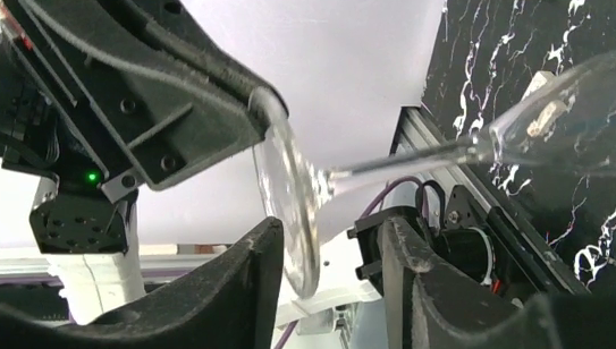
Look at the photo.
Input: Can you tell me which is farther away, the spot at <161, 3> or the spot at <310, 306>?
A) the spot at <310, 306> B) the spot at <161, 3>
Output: A)
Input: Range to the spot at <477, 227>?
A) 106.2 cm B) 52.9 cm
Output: B)
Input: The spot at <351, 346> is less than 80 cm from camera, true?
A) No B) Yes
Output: A)
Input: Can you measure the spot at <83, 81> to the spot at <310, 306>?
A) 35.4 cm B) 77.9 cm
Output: A)
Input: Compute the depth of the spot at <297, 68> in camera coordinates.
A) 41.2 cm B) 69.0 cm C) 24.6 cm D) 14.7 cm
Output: B)
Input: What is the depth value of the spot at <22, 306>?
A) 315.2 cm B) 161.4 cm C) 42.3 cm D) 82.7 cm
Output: D)
